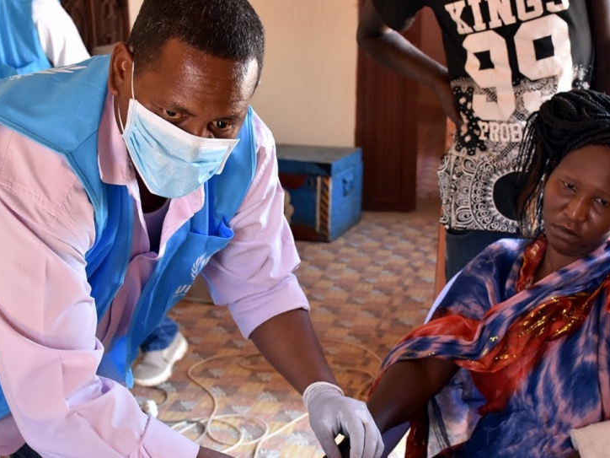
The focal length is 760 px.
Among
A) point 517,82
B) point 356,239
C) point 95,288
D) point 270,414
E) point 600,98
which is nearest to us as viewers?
point 95,288

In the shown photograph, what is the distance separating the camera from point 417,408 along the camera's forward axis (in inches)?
52.6

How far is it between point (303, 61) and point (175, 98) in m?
3.58

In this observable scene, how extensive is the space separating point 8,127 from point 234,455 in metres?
1.41

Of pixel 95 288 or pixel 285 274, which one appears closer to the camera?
pixel 95 288

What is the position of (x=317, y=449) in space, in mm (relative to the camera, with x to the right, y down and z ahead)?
(34, 612, 2106)

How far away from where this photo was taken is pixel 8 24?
220 centimetres

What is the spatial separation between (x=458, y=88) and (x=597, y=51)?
0.94 ft

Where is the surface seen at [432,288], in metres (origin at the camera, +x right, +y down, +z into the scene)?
(0.57, 0.26, 3.40)

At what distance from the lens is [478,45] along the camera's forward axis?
1.55 m

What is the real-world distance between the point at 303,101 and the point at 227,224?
11.0 ft

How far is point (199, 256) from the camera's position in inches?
46.2

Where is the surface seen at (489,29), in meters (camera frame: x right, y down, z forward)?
(0.37, -0.39, 1.52)

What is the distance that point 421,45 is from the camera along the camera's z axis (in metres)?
4.28

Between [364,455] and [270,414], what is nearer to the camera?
[364,455]

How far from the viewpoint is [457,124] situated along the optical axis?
1.69 m

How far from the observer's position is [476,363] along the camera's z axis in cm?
128

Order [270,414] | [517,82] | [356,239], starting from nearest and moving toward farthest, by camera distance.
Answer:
[517,82]
[270,414]
[356,239]

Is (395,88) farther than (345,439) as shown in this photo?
Yes

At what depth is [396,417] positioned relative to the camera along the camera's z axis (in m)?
1.29

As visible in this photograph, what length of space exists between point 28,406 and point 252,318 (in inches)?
18.1

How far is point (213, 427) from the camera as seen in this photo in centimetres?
223

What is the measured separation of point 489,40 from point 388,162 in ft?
9.77
